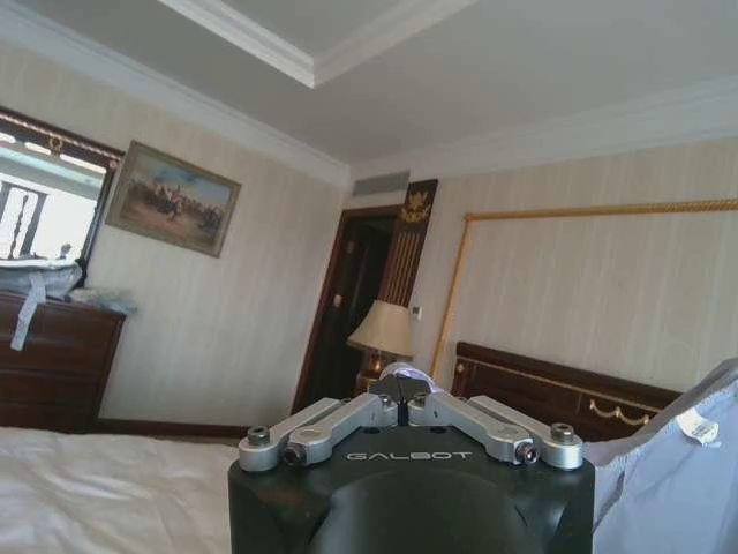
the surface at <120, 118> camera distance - 311 cm
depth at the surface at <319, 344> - 405 cm
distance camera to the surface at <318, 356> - 405 cm
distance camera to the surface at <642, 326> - 198 cm
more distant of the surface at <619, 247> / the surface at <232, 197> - the surface at <232, 197>
